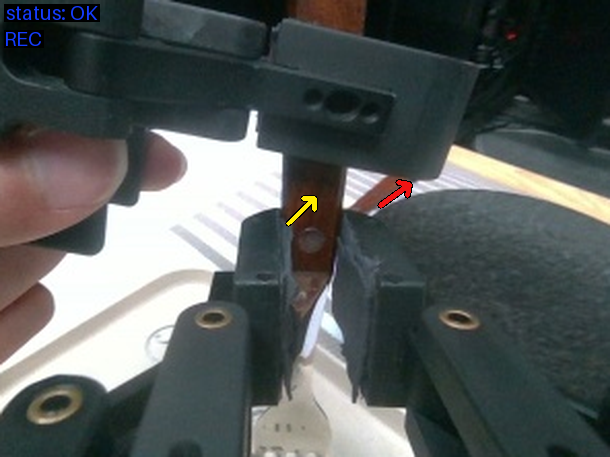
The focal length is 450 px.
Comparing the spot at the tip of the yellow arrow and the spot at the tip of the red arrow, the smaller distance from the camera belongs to the spot at the tip of the yellow arrow.
